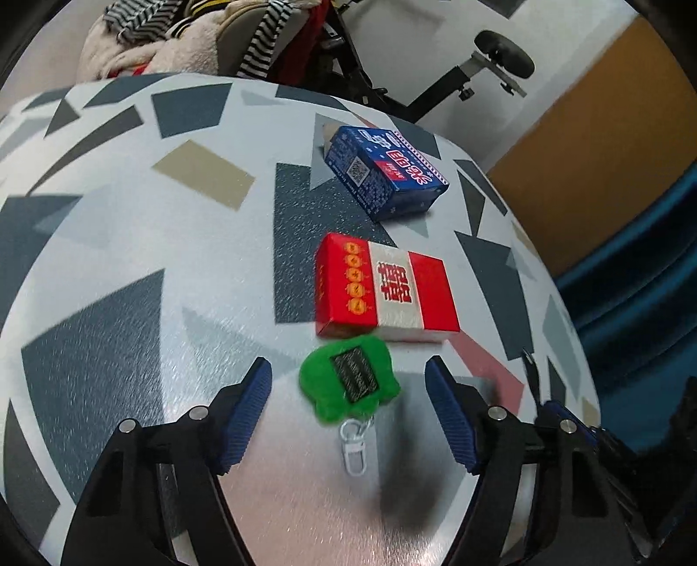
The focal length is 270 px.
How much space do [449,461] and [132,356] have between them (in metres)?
0.193

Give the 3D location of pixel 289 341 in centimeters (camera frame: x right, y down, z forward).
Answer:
(-3.0, 2.8, 13.9)

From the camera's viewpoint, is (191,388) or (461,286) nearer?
(191,388)

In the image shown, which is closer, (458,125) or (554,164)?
(554,164)

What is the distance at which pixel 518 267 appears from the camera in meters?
0.299

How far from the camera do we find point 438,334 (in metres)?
0.162

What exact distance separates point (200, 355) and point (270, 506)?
0.269ft

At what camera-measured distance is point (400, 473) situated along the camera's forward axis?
0.124 metres

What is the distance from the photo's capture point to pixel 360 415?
0.120 meters

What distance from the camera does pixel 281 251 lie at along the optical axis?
165 mm

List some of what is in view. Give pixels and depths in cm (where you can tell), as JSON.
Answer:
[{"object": "green felt keychain", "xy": [348, 379], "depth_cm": 12.1}, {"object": "blue curtain", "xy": [631, 283]}, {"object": "red box", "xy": [384, 287], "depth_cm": 15.1}, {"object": "blue box", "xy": [386, 172], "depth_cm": 18.7}, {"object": "white clasp", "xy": [355, 448], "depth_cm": 12.4}, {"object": "patterned table", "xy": [130, 217], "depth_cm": 12.8}]

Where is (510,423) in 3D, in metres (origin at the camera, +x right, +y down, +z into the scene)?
(0.052, 0.042, 0.065)

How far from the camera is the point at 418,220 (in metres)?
0.242

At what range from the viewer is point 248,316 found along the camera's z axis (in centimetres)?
13.6

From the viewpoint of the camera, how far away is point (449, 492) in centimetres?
12.7

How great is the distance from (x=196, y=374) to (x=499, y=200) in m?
0.501

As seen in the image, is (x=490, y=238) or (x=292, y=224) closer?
(x=292, y=224)

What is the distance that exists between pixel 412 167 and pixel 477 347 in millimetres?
162
